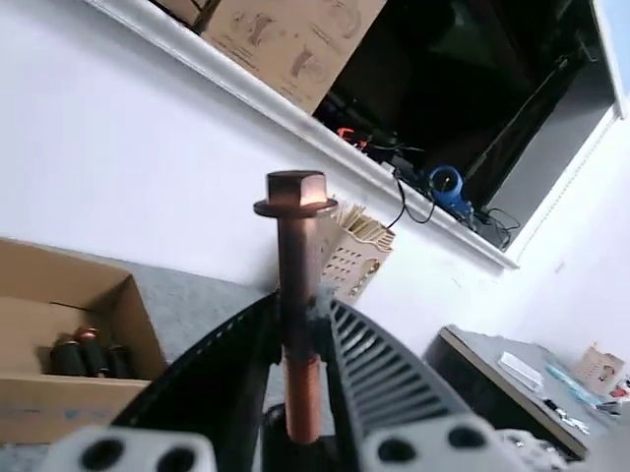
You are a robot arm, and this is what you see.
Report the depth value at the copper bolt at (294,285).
11.9 cm, roughly.
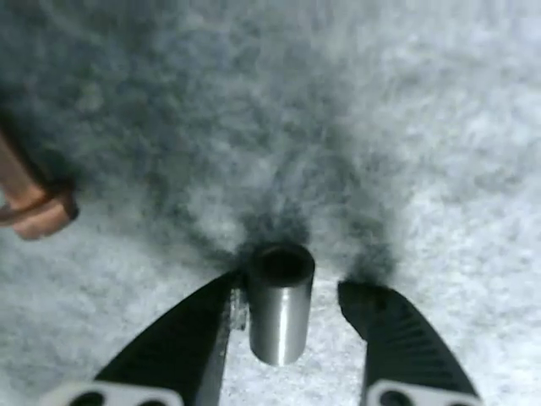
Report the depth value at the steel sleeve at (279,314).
9.6 cm, roughly.
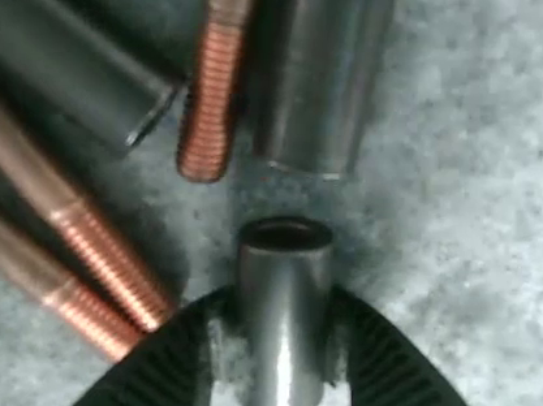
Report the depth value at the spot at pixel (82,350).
14.7 cm, roughly.
